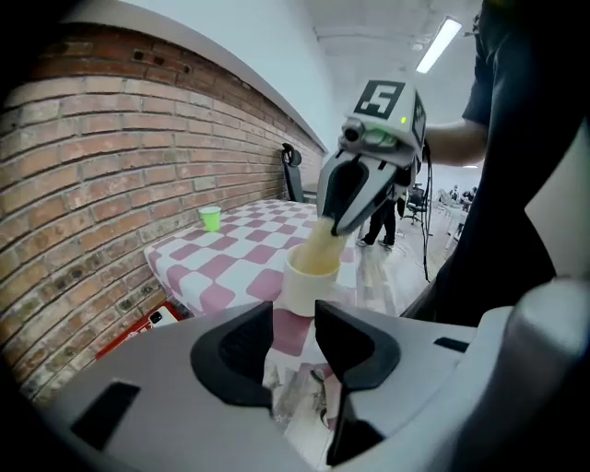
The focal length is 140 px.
The distance from the pale cup located at (309, 282) to the spot at pixel (347, 236) is 8.1 cm.
Seen from the camera, the spot at pixel (342, 312) lies at a depth of 7.9 cm.
The thin yellowish sponge located at (323, 242) is at a depth of 17.5 cm.
The depth of the spot at pixel (280, 133) exceeds that of the spot at pixel (196, 217) by 50.9 cm.
The range from the camera to the pale cup located at (309, 282) is 17.5 cm.
Comparing how far the spot at pixel (347, 236) and the spot at pixel (278, 149) are from the camera, the nearer is the spot at pixel (347, 236).
The distance between the camera and the spot at pixel (406, 294) comes out to 117.3 cm.
